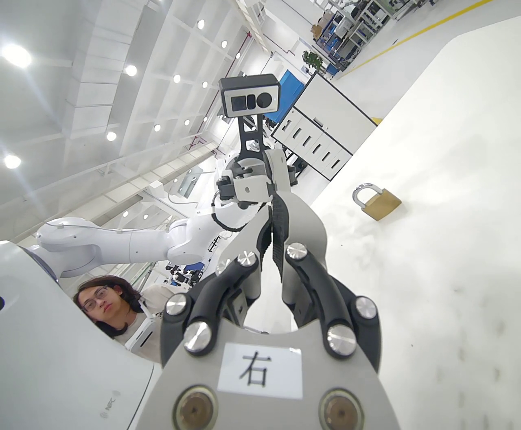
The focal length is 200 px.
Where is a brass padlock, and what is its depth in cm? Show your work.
Location: (381, 202)
Edge pixels: (365, 213), (383, 189)
Apparent span = √((383 - 365)² + (213 - 189)²) = 30 px
Real span ≈ 4.2 cm
Distance = focal length × real span / apparent span = 200 × 4.2 / 30 = 28.0 cm
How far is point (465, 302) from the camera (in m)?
0.145
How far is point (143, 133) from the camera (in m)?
4.289
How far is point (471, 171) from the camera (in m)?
0.197
